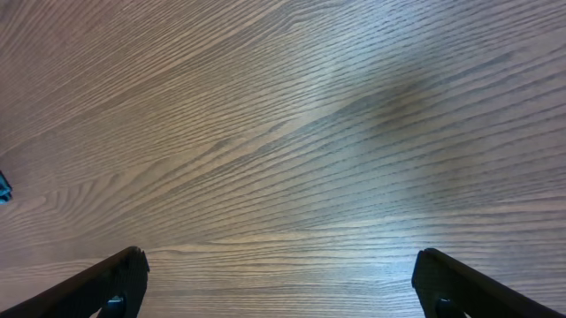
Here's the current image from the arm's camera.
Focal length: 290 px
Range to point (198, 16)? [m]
0.29
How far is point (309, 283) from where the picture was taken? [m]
0.34
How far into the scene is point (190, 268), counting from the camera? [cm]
40
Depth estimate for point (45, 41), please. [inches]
15
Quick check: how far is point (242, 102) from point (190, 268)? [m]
0.25
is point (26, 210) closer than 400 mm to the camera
no
